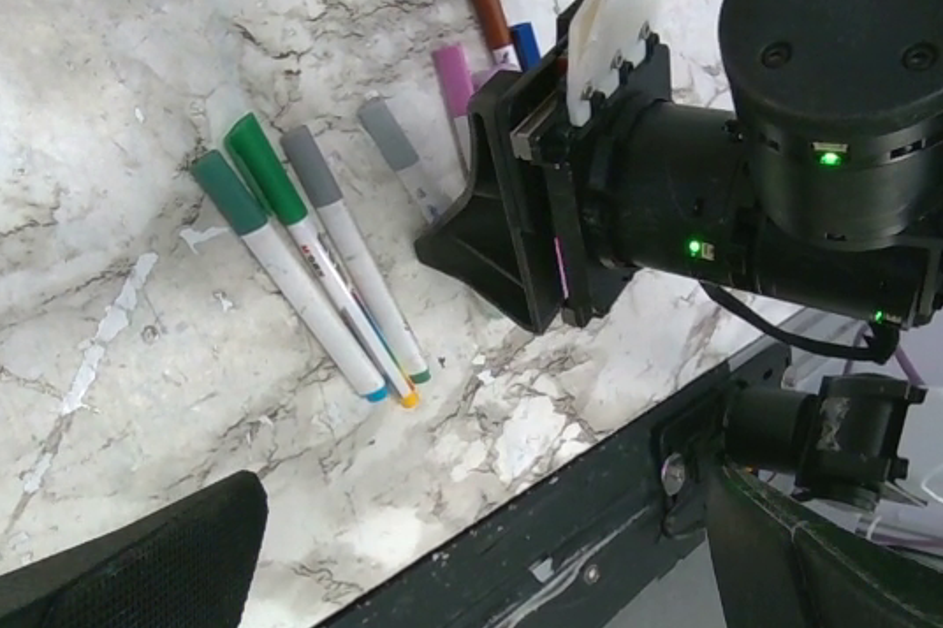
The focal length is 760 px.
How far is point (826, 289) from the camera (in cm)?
22.7
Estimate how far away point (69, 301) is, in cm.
25.1
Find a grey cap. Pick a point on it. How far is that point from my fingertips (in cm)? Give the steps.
Where the fingertips would meet: pixel (483, 485), depth ≈ 14.9 cm
Grey cap: pixel (298, 146), depth ≈ 29.6 cm
Forward = object depth - fingertip depth = 29.6 - 14.9 = 14.7 cm
Right of the fingertips ≈ -8.0 cm
Down from the fingertips ≈ -11.3 cm
Total distance = √(forward² + right² + down²) = √(14.7² + (-8.0)² + (-11.3)²) = 20.2 cm
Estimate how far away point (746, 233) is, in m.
0.233
